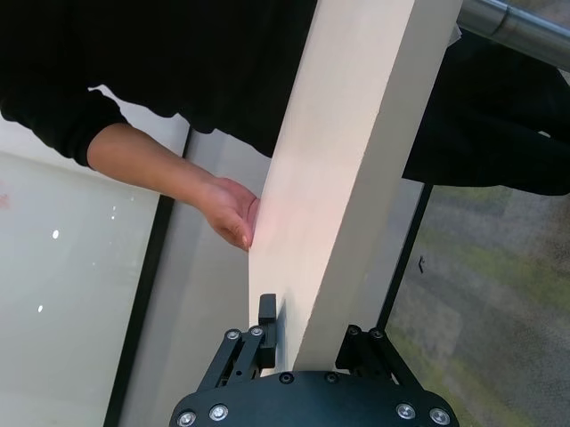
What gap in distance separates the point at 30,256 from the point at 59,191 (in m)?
0.259

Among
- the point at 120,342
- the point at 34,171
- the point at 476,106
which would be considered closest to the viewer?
the point at 476,106

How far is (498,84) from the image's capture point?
66.0cm

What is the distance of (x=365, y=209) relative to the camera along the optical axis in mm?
117

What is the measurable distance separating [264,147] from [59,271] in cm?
105.0

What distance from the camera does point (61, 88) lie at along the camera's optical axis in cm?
52.0

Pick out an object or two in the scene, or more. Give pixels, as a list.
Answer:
- tabletop (338,179)

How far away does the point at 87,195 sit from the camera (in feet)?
4.073

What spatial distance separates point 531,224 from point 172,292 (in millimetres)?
1213

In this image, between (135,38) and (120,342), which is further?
(120,342)

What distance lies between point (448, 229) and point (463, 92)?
72.6 centimetres

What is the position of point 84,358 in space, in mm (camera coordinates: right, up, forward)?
(-758, -544, 1335)

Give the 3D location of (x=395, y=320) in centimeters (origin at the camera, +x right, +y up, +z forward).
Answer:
(48.1, -43.4, 145.8)

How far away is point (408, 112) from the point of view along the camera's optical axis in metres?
0.110

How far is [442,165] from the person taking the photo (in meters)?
0.704

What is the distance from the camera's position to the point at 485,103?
68.9 cm

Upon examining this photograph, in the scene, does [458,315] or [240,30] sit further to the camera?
[458,315]

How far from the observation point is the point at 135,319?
1.342 metres
